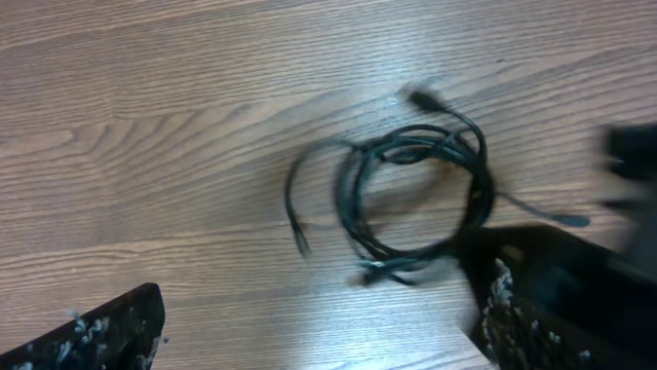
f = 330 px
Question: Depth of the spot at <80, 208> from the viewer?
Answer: 34.6 cm.

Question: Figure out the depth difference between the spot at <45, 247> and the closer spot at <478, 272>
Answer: 14.7 cm.

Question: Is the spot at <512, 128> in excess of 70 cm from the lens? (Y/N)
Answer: N.

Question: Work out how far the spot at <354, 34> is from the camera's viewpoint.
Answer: 31.2 cm.

